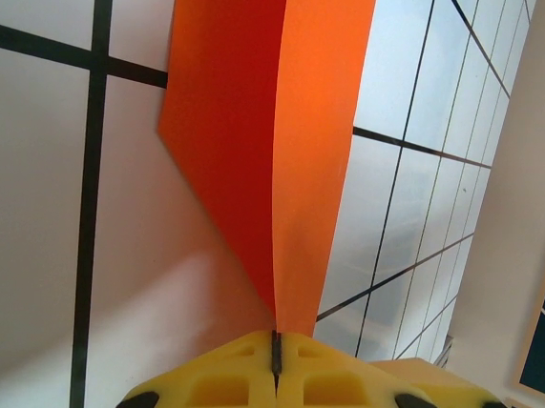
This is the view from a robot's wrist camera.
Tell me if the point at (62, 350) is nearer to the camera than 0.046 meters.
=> No
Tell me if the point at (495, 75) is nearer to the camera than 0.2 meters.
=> No
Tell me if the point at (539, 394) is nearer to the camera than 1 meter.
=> Yes
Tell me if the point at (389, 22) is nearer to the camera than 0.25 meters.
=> Yes
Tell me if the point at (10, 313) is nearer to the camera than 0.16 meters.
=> Yes
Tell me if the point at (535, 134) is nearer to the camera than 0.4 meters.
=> No
